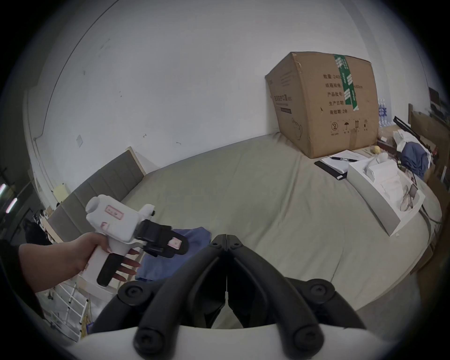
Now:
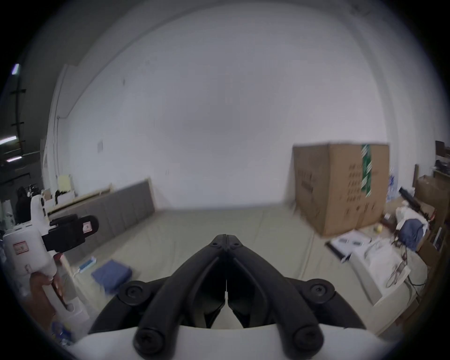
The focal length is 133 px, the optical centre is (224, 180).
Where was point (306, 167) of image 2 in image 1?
[280, 90]
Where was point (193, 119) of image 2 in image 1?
[156, 75]
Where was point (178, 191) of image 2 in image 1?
[160, 149]
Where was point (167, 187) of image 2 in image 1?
[149, 149]
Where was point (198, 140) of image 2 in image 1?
[165, 93]
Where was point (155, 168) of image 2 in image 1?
[133, 135]
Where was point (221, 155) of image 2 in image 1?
[191, 100]
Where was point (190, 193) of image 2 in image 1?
[171, 147]
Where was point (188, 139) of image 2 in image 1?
[156, 95]
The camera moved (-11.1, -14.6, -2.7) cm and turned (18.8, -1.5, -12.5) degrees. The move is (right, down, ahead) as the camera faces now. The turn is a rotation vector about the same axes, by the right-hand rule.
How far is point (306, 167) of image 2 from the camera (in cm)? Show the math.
In image 1: (280, 90)
Lens distortion: too large to triangulate
Estimated depth ~ 80.0 cm
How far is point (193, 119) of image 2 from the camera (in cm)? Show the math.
In image 1: (156, 75)
Lens distortion: too large to triangulate
Estimated depth ~ 117.6 cm
